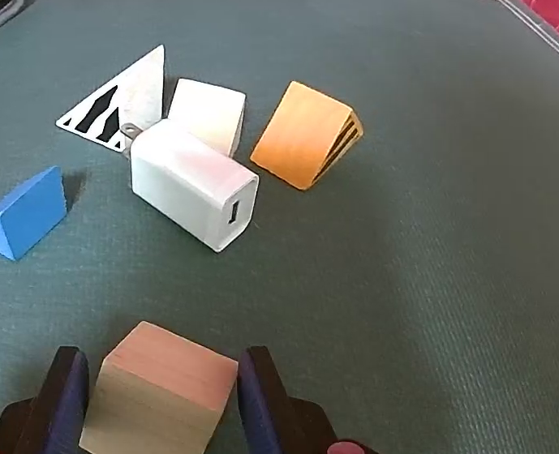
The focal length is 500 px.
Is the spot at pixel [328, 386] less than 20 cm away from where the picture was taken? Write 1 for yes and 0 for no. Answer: 1
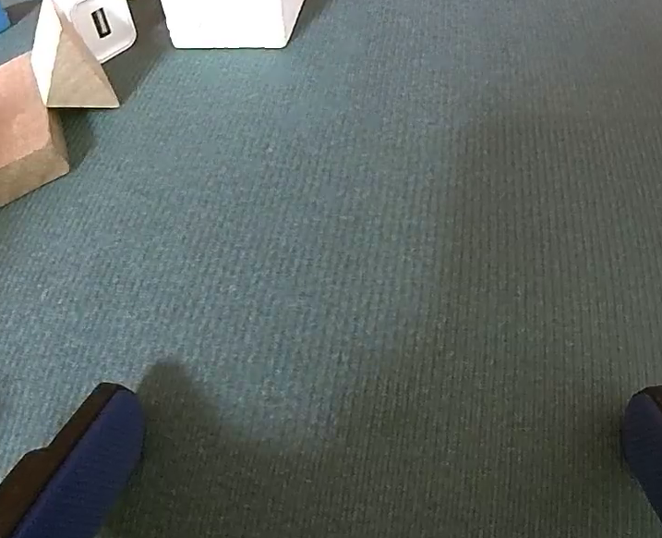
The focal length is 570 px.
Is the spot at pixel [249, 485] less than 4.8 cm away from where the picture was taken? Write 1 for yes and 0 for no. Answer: 0
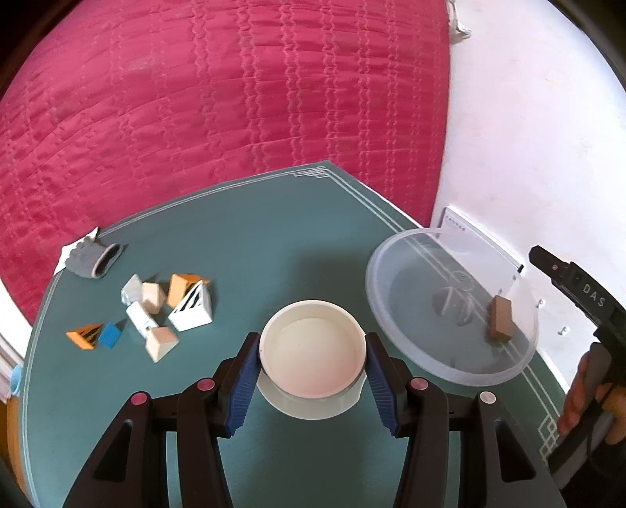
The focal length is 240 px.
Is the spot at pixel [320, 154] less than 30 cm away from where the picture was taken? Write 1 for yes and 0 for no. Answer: 0
